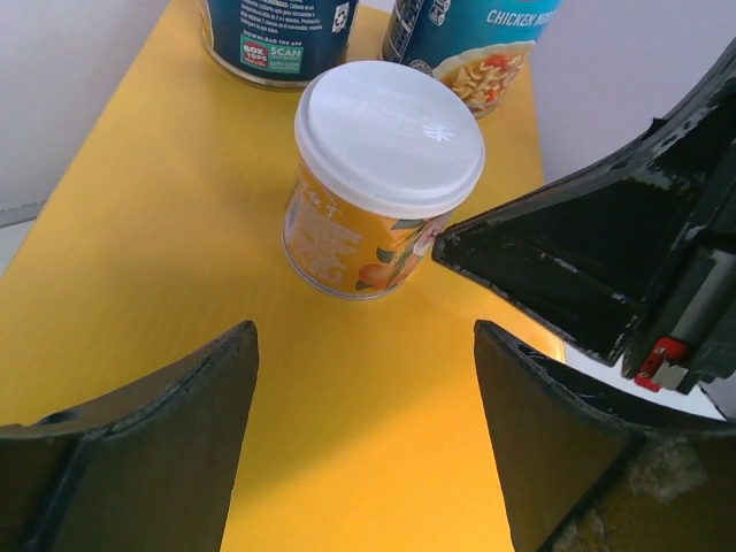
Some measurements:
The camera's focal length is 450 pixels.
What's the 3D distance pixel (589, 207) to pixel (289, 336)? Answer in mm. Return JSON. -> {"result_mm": 121}
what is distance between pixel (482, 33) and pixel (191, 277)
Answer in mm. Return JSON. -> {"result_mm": 183}
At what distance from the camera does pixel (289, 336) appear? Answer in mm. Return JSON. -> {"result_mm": 183}
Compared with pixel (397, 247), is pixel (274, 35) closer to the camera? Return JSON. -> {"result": false}
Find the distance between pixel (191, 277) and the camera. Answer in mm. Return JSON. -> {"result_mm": 184}
